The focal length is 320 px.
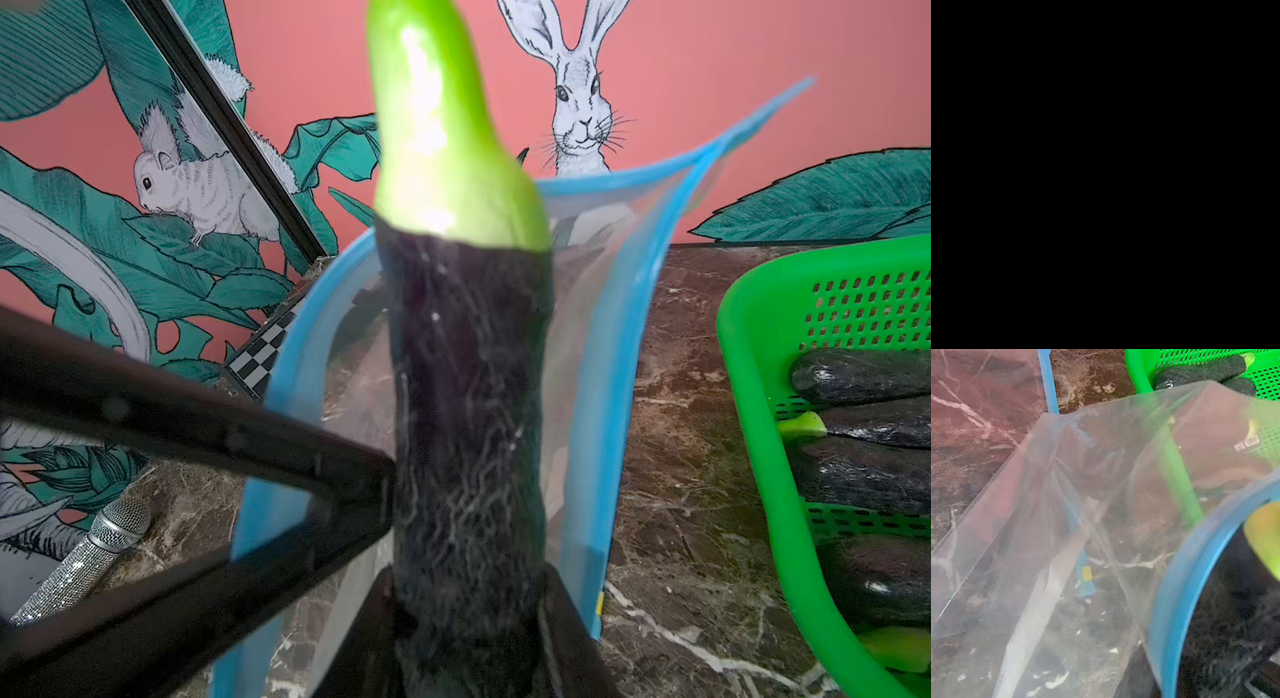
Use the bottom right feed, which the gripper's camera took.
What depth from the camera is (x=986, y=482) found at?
1.133 feet

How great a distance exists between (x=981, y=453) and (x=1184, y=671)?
0.32 meters

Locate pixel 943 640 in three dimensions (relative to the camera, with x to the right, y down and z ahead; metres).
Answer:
(-0.133, 0.093, 0.317)

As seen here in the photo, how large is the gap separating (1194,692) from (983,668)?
10.90 inches

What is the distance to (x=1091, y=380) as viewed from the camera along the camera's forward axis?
386 millimetres

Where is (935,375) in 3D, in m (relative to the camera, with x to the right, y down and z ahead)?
(-0.163, -0.139, 0.354)

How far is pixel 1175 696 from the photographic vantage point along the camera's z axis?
0.08 m

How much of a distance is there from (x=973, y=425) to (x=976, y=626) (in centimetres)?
18.1

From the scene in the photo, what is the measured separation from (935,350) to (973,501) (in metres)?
0.15

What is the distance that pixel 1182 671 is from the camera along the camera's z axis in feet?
0.29

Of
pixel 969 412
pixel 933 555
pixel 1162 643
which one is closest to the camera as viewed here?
pixel 1162 643

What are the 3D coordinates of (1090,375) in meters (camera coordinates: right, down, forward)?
(-0.015, -0.167, 0.387)

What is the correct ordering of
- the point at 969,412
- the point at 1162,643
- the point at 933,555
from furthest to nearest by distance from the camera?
the point at 969,412 > the point at 933,555 > the point at 1162,643

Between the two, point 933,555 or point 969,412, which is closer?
point 933,555

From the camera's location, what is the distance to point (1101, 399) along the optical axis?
0.38 m

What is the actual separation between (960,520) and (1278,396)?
17.39 inches

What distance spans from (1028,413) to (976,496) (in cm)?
9.8

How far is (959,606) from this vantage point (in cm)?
32.2

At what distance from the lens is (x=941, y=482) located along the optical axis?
1.110 feet

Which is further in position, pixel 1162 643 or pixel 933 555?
pixel 933 555

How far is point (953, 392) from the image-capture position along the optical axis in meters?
0.35

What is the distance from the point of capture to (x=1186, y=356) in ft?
1.21
